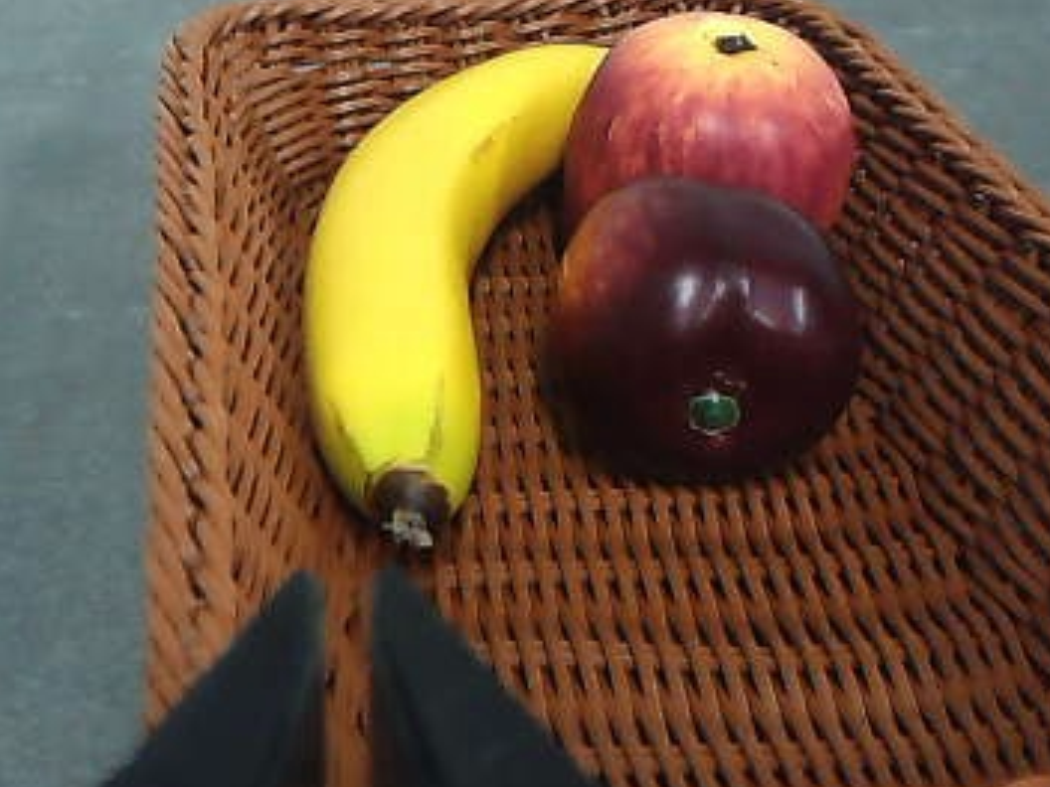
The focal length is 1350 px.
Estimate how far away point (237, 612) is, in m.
0.199
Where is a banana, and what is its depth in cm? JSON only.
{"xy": [416, 201], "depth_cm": 32.0}
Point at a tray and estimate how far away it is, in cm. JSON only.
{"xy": [944, 672], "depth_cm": 25.9}
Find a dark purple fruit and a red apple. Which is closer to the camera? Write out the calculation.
Dark purple fruit: at (705, 320), depth ≈ 27.4 cm
Red apple: at (714, 96), depth ≈ 32.0 cm
Depths: 27.4 < 32.0
Closer: dark purple fruit
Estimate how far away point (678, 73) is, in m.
0.328
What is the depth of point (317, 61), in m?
0.395
